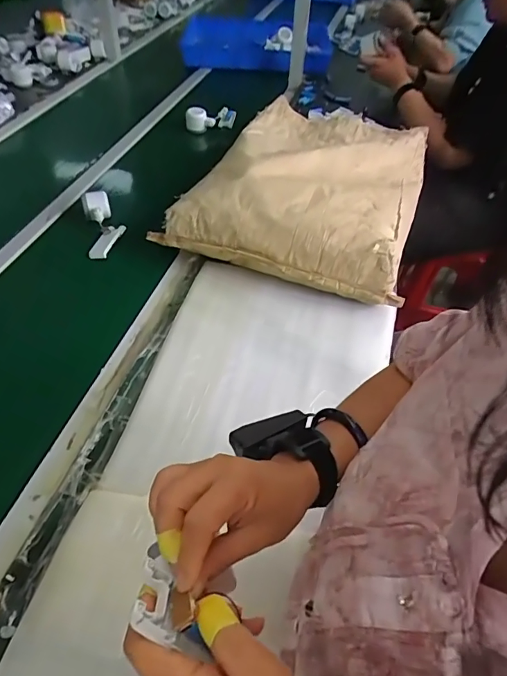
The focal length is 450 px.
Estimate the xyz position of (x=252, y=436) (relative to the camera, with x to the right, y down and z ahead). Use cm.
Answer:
(-0.1, 8.9, 40.3)

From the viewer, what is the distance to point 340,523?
1.016 ft

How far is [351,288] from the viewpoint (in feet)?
2.667

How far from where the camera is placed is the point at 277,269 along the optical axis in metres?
0.831

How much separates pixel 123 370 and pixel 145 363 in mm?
35

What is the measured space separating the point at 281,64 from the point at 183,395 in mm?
1310

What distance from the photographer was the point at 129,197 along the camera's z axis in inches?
72.57

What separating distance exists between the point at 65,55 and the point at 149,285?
967 mm

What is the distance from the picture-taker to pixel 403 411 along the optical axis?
12.03 inches

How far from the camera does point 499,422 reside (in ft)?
0.823

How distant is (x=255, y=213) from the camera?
81.0 cm

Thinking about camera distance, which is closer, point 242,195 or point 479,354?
point 479,354

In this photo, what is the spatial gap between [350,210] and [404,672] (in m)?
0.741

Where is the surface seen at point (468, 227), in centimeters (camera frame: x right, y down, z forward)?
(69.7, -35.8, 144.8)

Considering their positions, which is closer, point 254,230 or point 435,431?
point 435,431

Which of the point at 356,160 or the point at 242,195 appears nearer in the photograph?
the point at 242,195

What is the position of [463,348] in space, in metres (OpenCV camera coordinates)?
(0.133, 0.007, 0.283)

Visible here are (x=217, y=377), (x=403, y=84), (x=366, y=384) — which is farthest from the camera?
(x=403, y=84)

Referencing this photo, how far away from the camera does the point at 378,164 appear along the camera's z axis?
3.445ft

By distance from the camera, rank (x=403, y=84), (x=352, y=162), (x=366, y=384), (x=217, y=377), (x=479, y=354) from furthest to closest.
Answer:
(x=403, y=84) > (x=352, y=162) > (x=217, y=377) > (x=366, y=384) > (x=479, y=354)

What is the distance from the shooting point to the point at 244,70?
159.8 centimetres

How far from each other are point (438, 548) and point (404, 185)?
3.167 ft

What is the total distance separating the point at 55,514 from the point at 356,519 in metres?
0.436
